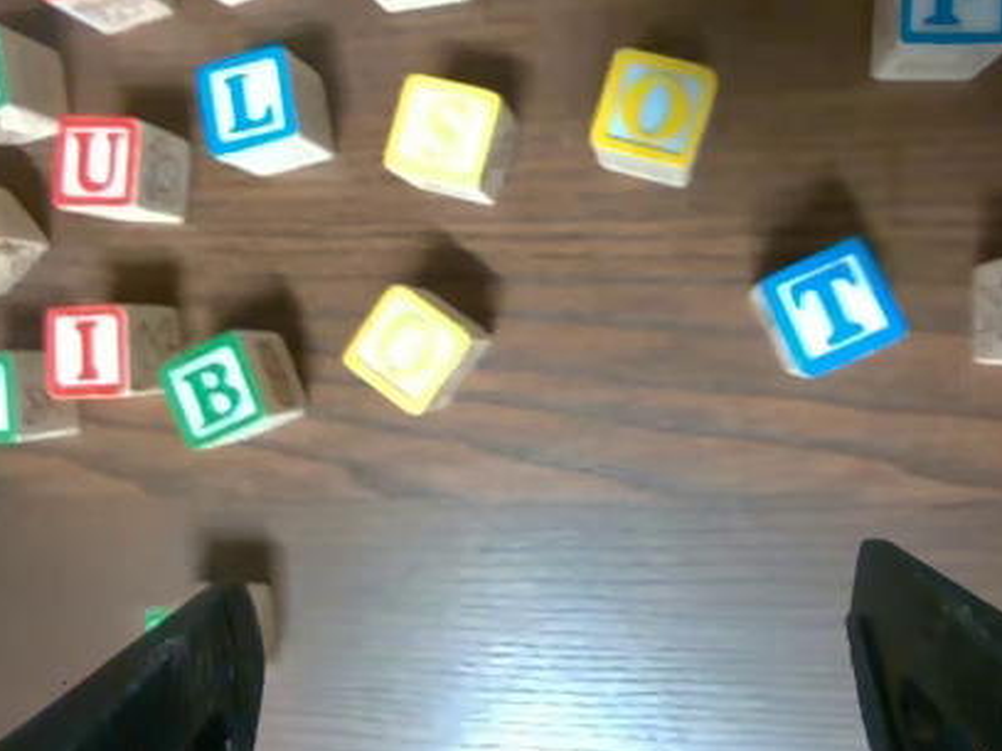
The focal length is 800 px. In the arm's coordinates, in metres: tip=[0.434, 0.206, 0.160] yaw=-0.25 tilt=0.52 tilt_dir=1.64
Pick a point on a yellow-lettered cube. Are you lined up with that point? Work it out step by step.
Yellow-lettered cube: at (656, 102)
Spot straight below the gripper: (623, 477)
Offset right in the image ≈ 0.012 m
Offset up in the image ≈ 0.110 m
Image right, in the arm's axes = (cos(yaw), sin(yaw)) = (cos(-0.25), sin(-0.25)) = (0.969, -0.247)
Image up, in the arm's axes = (-sin(yaw), cos(yaw)) = (0.247, 0.969)
Move = offset right × image right + offset up × image up = 0.012 × (0.969, -0.247) + 0.110 × (0.247, 0.969) = (0.039, 0.104) m
New position = tip + move = (0.434, 0.206) + (0.039, 0.104) = (0.473, 0.310) m
Distance to move = √(0.039² + 0.104²) = 0.111 m
Lined up (within 0.02 m)? 0.111 ≥ 0.02, so no
